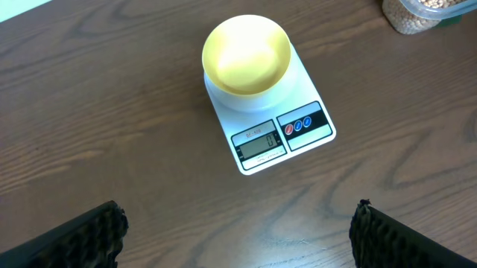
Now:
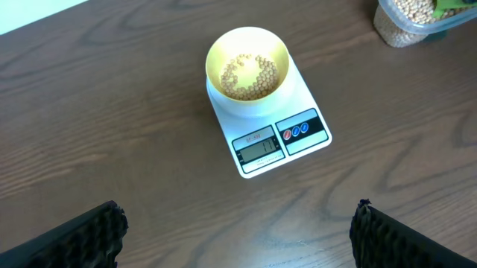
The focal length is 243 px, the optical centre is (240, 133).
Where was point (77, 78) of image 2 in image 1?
[70, 71]
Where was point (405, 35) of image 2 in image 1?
[416, 21]
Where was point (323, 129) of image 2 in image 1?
[326, 123]
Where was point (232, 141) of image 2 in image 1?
[232, 137]
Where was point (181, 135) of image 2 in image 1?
[179, 130]
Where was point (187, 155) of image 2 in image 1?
[185, 151]
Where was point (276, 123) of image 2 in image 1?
[278, 118]
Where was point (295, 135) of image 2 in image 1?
[297, 129]
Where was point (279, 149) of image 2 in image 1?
[281, 144]
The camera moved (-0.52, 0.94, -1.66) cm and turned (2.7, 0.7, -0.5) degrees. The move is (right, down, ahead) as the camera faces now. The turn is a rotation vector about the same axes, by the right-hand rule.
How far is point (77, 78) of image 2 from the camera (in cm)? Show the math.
Same point in image 1: (70, 71)
Lens distortion: small
With the camera's turn undone = (70, 71) rotated by (-2.7, -0.7, 0.5) degrees = (68, 81)
Disparity in x = 68 - 77 = -9 px, too small to triangulate
Depth ≈ 45.6 cm
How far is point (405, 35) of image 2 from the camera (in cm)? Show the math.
Same point in image 1: (416, 21)
Lens distortion: small
With the camera's turn undone = (416, 21) rotated by (-2.7, -0.7, 0.5) degrees = (409, 37)
Disparity in x = 409 - 405 = 4 px, too small to triangulate
Depth ≈ 38.6 cm
